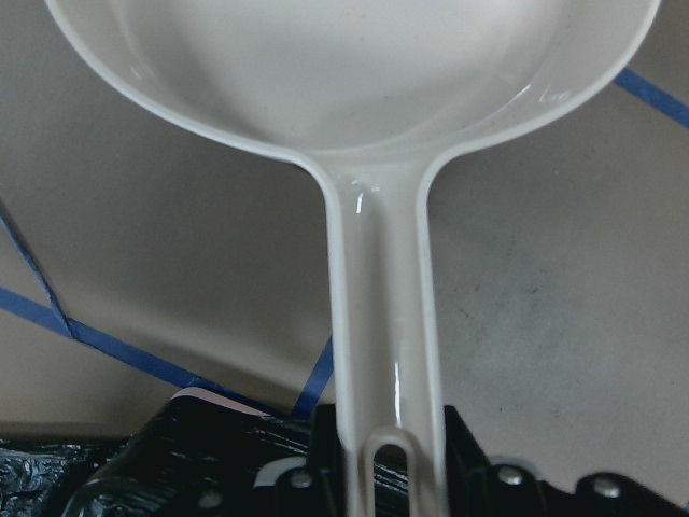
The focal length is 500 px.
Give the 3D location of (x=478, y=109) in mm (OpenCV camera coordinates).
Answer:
(54, -62, 205)

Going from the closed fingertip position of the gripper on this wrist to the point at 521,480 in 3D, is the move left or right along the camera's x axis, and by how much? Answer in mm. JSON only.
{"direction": "right", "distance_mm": 25}

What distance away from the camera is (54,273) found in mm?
243

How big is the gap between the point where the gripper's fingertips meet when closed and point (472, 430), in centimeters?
13.0

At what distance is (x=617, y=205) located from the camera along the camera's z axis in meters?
0.27

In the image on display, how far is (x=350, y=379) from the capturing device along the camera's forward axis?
0.14 metres

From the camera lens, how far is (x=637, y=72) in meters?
0.26

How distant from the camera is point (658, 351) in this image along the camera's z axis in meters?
0.28

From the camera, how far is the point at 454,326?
26.5cm

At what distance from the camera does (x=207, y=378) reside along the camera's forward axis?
0.839ft

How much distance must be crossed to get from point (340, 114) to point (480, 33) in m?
0.07

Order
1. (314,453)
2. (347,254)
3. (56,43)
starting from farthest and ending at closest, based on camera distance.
(56,43) → (347,254) → (314,453)

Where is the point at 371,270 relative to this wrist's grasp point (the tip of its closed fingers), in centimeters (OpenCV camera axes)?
(-0.5, -5.4, -1.5)

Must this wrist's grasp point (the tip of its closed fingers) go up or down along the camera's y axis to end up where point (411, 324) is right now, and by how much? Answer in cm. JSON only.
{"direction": "up", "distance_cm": 3.9}

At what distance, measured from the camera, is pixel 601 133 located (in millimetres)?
260

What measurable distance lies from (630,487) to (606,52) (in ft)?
0.45

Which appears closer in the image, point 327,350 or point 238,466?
point 238,466

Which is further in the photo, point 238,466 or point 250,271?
point 250,271

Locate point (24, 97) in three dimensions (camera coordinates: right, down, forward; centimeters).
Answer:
(-15.1, -7.6, 23.2)

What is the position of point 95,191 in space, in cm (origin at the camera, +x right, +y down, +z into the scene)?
(-12.1, -3.3, 24.0)

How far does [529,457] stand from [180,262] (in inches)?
8.49

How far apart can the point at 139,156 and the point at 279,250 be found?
8.0cm

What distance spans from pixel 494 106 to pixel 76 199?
19.6 centimetres

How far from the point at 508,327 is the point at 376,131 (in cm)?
13.1

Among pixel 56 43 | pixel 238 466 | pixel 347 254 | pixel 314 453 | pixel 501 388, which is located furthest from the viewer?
pixel 501 388

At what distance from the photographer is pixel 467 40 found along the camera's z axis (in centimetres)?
21.2

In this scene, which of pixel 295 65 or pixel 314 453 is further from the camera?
pixel 295 65
